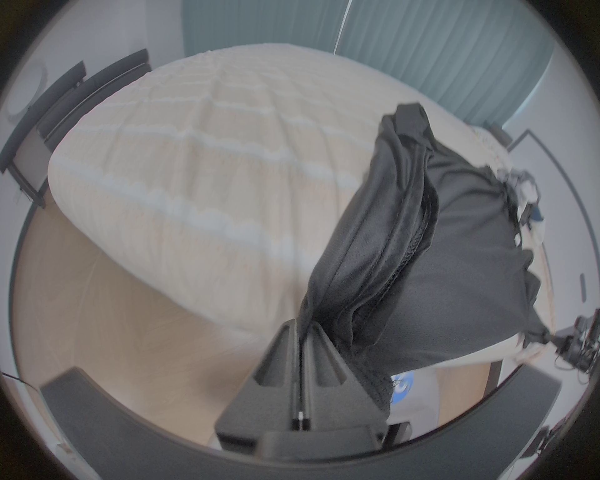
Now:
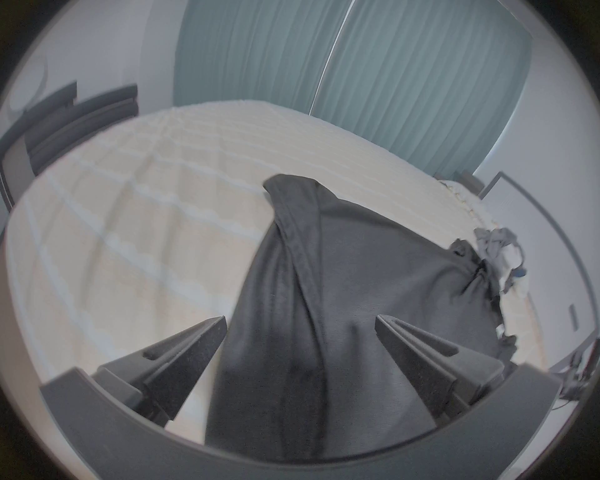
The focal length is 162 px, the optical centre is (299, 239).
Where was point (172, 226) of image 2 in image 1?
[272, 100]
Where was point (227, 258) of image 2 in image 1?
[321, 115]
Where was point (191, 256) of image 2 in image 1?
[295, 112]
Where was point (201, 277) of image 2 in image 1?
[307, 120]
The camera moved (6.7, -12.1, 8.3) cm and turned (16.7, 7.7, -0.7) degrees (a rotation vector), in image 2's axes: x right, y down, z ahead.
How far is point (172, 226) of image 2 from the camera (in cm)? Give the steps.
Match in image 1: (272, 100)
Lens distortion: too large to triangulate
Depth ≈ 13.8 cm
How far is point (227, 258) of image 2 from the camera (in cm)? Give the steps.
Match in image 1: (321, 115)
Lens distortion: too large to triangulate
Depth ≈ 13.8 cm
